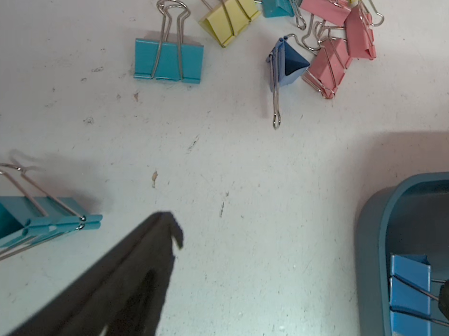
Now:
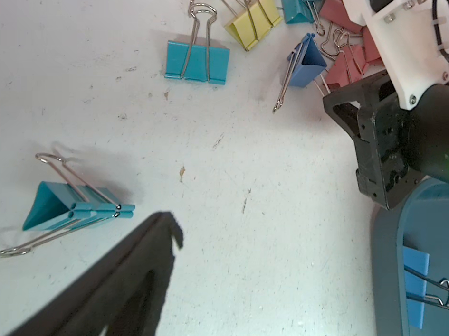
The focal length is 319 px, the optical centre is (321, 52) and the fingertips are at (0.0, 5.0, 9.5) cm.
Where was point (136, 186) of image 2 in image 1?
[104, 194]
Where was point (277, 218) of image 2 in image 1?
[257, 220]
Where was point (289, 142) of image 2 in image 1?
[269, 142]
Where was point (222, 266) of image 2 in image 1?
[199, 273]
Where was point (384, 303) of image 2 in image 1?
[367, 301]
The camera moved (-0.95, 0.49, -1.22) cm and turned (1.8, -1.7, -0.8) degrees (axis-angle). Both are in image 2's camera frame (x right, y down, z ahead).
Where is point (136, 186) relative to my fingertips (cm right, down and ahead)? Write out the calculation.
Match in image 1: (104, 194)
Lens distortion: small
With the camera's turn undone = (104, 194) rotated by (-1.8, 1.7, 0.8) degrees = (113, 200)
Parallax in x = 113 - 136 = -23 px
Pixels from centre = 113 - 321 = -208 px
Depth = (focal length · move right - pixels from centre · move ahead) / parallax = (319 · (-0.95) - (-208) · (-1.22)) / (-23) = (-303.05 - 253.76) / (-23) = -556.81 / (-23) = 24.2 cm
Right of the camera ≈ -14.1 cm
Down from the camera ≈ 9.6 cm
Offset = (right, down, depth) - fingertips = (-14.1, 9.6, 24.2) - (0.0, 5.0, 9.5) = (-14.1, 4.6, 14.7) cm
Between the fingers? no
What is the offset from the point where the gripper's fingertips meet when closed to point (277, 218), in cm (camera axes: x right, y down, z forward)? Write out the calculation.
Match in image 1: (257, 220)
Lens distortion: small
With the camera's turn undone = (257, 220) rotated by (-1.8, 1.7, 0.8) degrees = (263, 231)
Parallax in x = 263 - 277 = -14 px
Pixels from centre = 263 - 321 = -58 px
Depth = (focal length · move right - pixels from centre · move ahead) / parallax = (319 · (-0.95) - (-58) · (-1.22)) / (-14) = (-303.05 - 70.76) / (-14) = -373.81 / (-14) = 26.7 cm
Right of the camera ≈ -3.7 cm
Down from the camera ≈ 13.0 cm
Offset = (right, down, depth) - fingertips = (-3.7, 13.0, 26.7) - (0.0, 5.0, 9.5) = (-3.7, 8.0, 17.2) cm
Between the fingers? no
